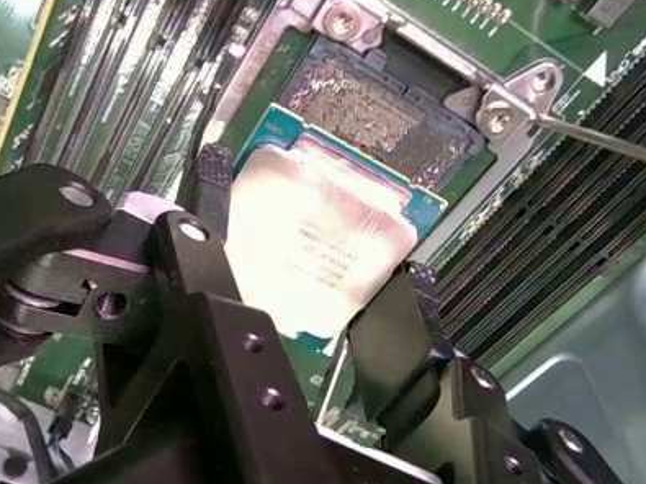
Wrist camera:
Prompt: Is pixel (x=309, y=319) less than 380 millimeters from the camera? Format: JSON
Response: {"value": true}

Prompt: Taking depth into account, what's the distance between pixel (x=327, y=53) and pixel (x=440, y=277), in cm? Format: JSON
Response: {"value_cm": 7.7}

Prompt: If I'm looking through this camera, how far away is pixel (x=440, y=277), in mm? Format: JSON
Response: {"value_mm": 200}

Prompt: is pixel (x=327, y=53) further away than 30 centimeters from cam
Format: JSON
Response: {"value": false}

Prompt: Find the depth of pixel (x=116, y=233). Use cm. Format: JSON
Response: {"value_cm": 10.7}

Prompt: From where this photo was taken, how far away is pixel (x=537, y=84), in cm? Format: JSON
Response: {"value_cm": 16.9}

